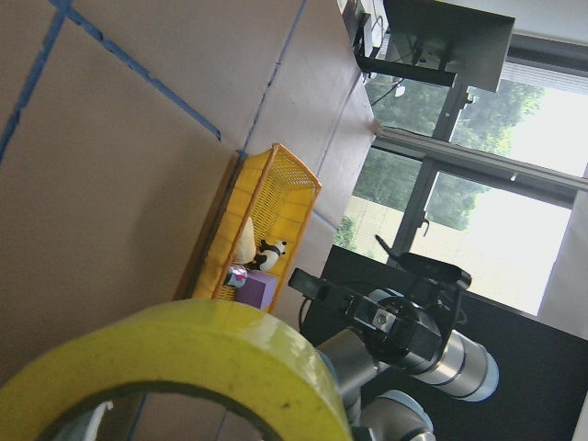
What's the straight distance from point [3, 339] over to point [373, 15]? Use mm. Approximately 1338 millimeters.
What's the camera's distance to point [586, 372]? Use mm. Approximately 2009 millimeters.
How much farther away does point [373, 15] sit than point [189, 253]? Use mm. Approximately 649 millimeters.
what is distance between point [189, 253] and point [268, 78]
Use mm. Approximately 340 millimeters.
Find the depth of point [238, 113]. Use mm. Approximately 719 millimeters.
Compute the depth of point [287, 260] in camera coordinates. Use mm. Approximately 983 millimeters.
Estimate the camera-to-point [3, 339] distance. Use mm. Approximately 458 millimeters.
